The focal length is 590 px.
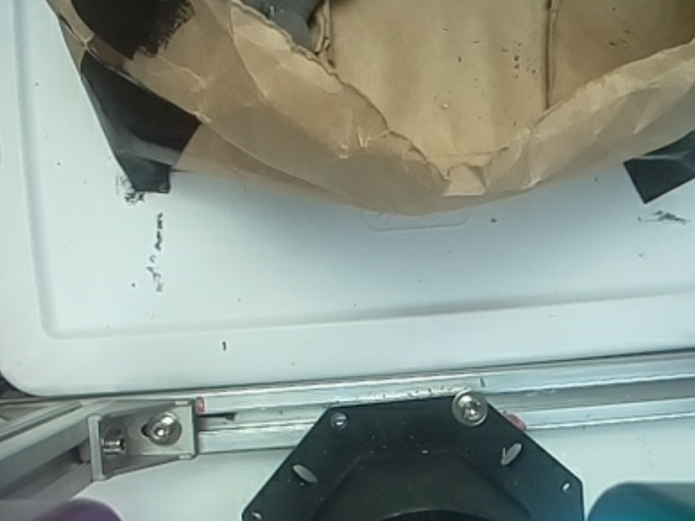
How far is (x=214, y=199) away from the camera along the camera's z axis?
30.1cm

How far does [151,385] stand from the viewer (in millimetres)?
289

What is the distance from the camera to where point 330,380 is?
289mm

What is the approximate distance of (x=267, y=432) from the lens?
0.290m

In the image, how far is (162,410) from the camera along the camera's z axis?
286 millimetres

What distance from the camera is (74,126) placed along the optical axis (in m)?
0.307

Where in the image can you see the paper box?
[384, 128]

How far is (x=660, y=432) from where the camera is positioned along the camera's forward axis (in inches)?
11.11

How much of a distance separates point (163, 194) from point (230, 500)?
16.0 cm

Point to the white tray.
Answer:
(402, 280)

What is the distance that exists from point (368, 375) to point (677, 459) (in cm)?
16.0

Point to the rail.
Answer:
(511, 403)

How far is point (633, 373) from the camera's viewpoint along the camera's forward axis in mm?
285

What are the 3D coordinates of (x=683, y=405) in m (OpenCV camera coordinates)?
(0.166, 0.070, 0.281)

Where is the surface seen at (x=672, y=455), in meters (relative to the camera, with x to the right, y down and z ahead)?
(0.162, 0.095, 0.281)
